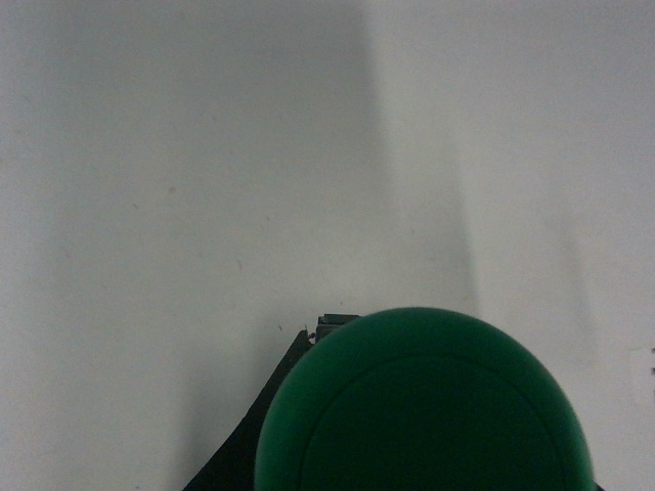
- What's the depth of the surface at (384, 125) in this frame?
A) 8.6 cm B) 15.3 cm C) 4.8 cm
- B
- What's the distance to the surface at (238, 33) from the camera position?
A) 44.2 cm B) 16.1 cm C) 26.7 cm D) 9.7 cm
- B
- Work out how far the surface at (425, 294) is from the green button seen at (425, 403).
A) 3.8 cm B) 7.9 cm C) 1.8 cm
- B
- Check whether the distance from the camera to the surface at (72, 149) exceeds 6 cm.
A) No B) Yes
- B
- Give the depth of the green button seen at (425, 403) relative to the camera.
A) 3.5 cm B) 2.1 cm C) 6.1 cm
- C
- Estimate the camera's range to the surface at (425, 294).
A) 28.3 cm B) 13.8 cm
- B
- Estimate the camera's range to the surface at (3, 408).
A) 6.1 cm B) 4.2 cm C) 12.6 cm D) 8.7 cm
- C
